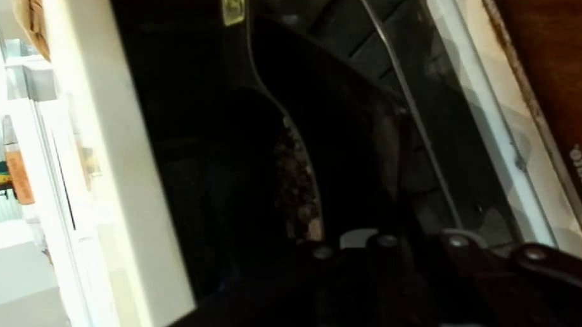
I'd like the distance from the camera to the spot at pixel (x=427, y=286). Answer in inches. Digits only.
3.9
Check if the spot at pixel (x=165, y=219) is closer to camera than the spot at pixel (x=338, y=326).
no
I need the actual distance from the spot at pixel (x=427, y=286) to the spot at pixel (x=527, y=191), not the on-screen one. Answer in inches. Digits only.
5.3
